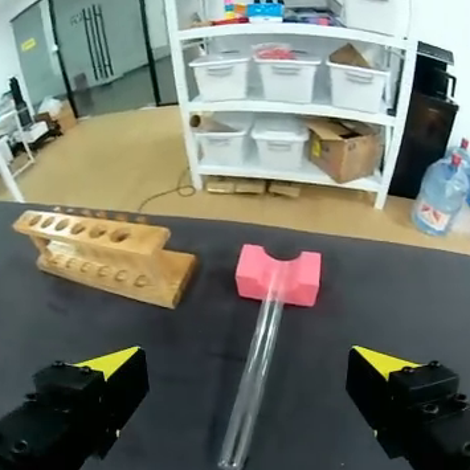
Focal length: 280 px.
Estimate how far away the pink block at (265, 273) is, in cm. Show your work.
Real span ≈ 8.0 cm
Edge pixels: (236, 270), (319, 280)
Apparent span = √((319 − 236)² + (280 − 270)²) = 84 px
Depth = focal length × real span / apparent span = 280 × 8.0 / 84 = 26.7 cm
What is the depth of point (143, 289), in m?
0.286
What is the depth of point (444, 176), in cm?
117.1
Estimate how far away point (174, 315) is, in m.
0.279
